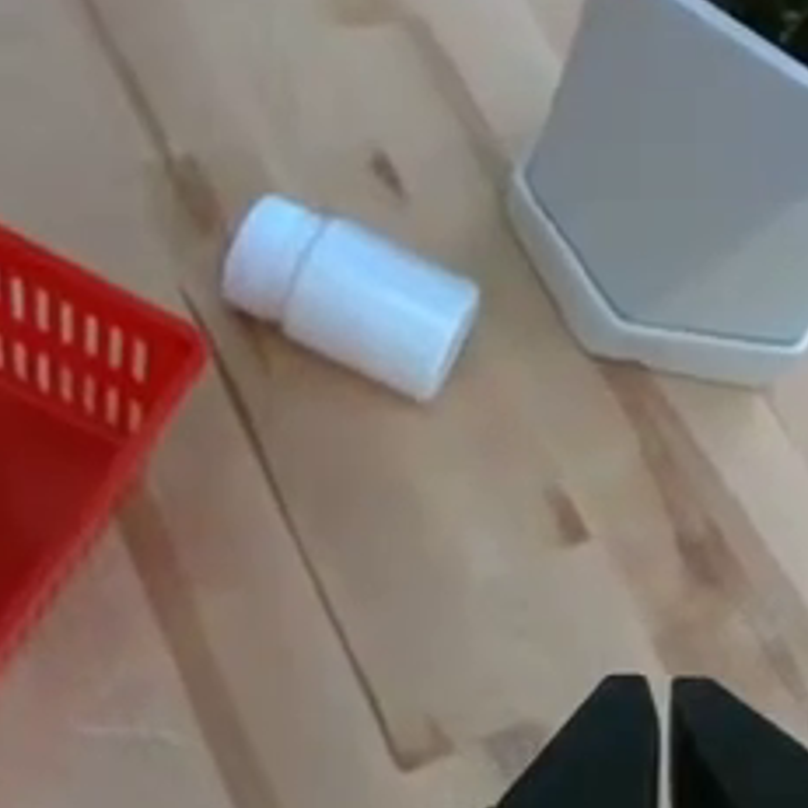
How long does the loose bottle measure from end to end?
A: 7.4 centimeters
B: 4.4 centimeters
Answer:
A
check: width of the loose bottle < 2 centimeters?
A: No
B: Yes
Answer:
A
Please compute the straight-line distance between the pot seen at column 778, row 145 and the loose bottle seen at column 358, row 295.
A: 12.6 centimeters
B: 8.0 centimeters
C: 3.2 centimeters
D: 5.0 centimeters
Answer:
A
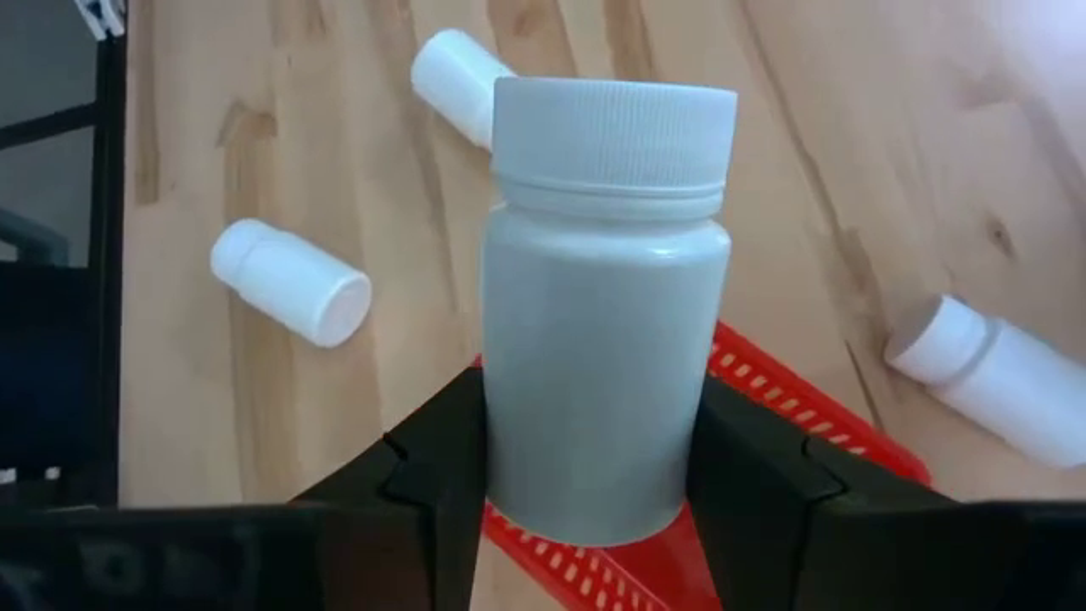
How long does the pill bottle measure from end to end?
A: 3.4 centimeters
B: 6.8 centimeters
C: 1.7 centimeters
D: 13.5 centimeters
Answer:
B
check: width of the pill bottle < 8.1 centimeters?
A: Yes
B: No
Answer:
A
